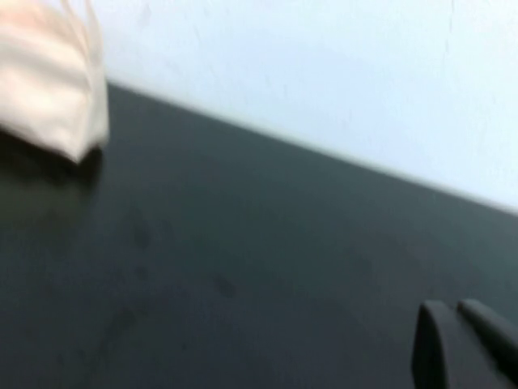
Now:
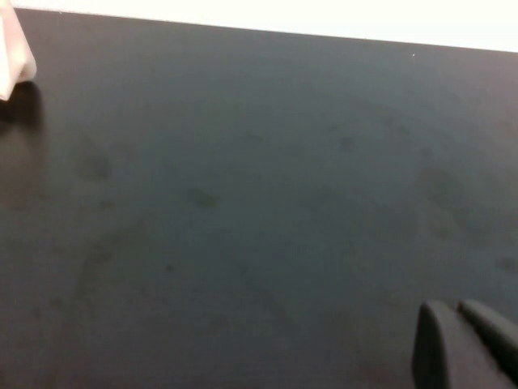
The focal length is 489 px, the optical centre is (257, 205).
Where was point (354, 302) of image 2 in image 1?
out of view
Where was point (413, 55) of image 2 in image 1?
[430, 200]
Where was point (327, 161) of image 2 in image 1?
[337, 279]
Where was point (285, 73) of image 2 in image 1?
[315, 190]
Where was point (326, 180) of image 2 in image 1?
[333, 296]
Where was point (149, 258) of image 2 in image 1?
[167, 330]
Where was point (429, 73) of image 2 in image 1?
[441, 220]
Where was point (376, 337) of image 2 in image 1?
out of view
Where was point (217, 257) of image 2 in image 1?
[225, 344]
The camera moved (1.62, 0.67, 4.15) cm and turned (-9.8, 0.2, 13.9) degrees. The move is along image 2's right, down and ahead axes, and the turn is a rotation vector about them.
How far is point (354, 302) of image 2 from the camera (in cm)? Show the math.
Same point in image 1: out of view, so can't triangulate
Depth: about 25.5 cm
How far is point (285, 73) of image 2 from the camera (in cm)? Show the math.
Same point in image 1: (315, 190)
Lens distortion: small
Corrected for the turn = (315, 190) rotated by (9.8, -0.2, -13.9) degrees = (299, 92)
Disparity in y = 92 - 73 = 19 px
Pixels from centre = 92 - 205 = -113 px
Depth = (focal length * move down - pixels from centre * move ahead) / disparity = (489 * 0.67 - (-113) * 4.15) / 19 = (327.63 - (-468.95)) / 19 = 796.58 / 19 = 41.9 cm
